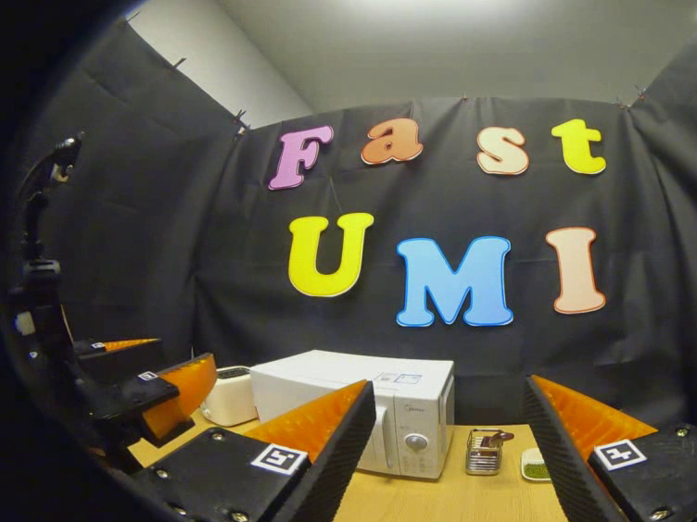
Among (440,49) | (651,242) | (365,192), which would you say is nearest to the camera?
(651,242)

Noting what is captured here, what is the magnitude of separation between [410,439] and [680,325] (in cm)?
79.9

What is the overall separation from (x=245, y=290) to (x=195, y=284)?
0.945 feet

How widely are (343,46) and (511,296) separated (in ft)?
7.967

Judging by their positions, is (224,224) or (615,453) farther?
(224,224)

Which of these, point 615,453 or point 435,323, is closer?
point 615,453

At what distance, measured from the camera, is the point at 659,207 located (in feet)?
1.674

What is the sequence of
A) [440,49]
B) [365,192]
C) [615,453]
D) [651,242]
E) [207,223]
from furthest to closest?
[440,49]
[207,223]
[365,192]
[651,242]
[615,453]

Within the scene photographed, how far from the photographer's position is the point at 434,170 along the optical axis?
918mm

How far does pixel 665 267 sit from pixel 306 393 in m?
0.999

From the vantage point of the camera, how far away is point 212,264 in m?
1.171

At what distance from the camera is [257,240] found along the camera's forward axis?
1123mm

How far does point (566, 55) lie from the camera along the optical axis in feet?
4.157

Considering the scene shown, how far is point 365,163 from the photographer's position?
40.60 inches

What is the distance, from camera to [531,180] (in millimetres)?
781

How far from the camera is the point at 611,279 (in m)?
0.598

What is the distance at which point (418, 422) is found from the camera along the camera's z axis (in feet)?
1.391

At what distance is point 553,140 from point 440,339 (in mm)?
870

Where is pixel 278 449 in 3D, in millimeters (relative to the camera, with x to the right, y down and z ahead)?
(-30, 68, 79)

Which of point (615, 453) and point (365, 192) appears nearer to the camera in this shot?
point (615, 453)

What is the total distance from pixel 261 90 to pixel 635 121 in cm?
249.5

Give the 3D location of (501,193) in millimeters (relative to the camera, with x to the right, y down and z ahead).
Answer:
(465, -244, 811)

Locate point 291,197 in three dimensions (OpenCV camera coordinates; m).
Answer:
(-0.231, -0.269, 1.118)
